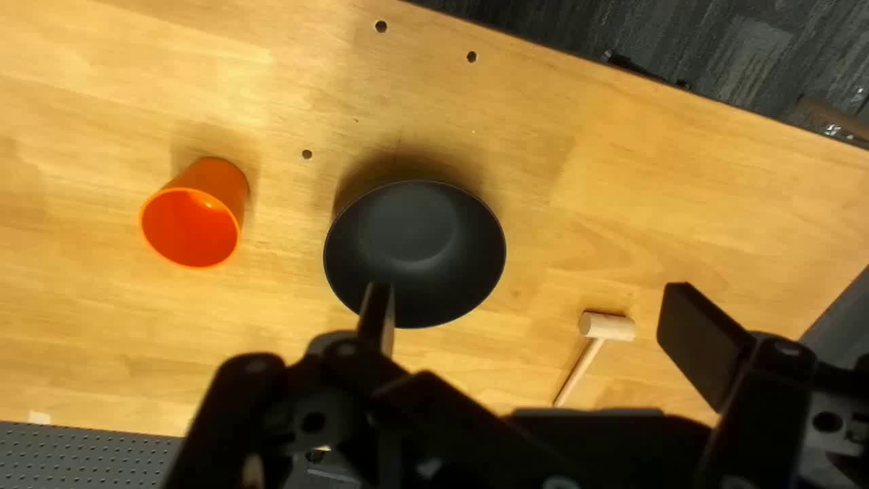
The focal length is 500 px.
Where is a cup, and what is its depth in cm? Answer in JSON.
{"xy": [194, 217], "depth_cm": 45.2}
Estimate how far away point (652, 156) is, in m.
0.496
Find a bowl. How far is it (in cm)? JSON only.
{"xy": [417, 248], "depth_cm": 52.1}
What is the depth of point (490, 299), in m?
0.582
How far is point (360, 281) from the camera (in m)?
0.504
